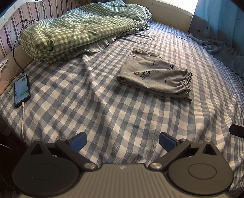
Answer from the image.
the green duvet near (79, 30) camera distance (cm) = 40
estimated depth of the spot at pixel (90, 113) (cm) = 30
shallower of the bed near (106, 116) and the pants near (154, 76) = bed
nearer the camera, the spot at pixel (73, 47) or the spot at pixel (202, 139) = spot at pixel (202, 139)
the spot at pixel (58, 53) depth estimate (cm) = 35
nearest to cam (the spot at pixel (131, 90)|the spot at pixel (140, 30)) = spot at pixel (131, 90)
